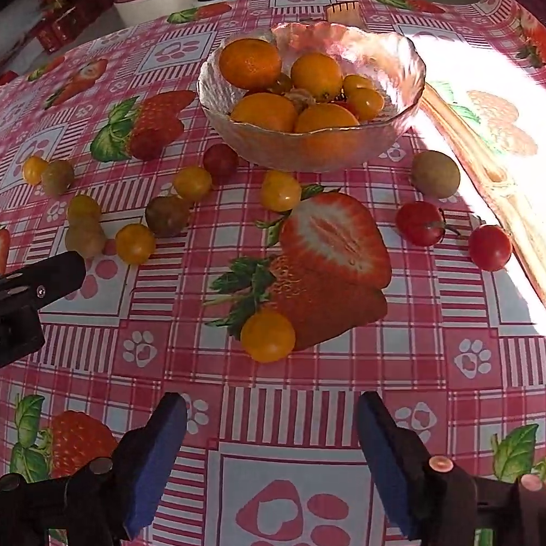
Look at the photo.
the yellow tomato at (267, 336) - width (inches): 0.8
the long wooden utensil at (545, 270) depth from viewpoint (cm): 12.6
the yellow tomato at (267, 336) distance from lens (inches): 5.1
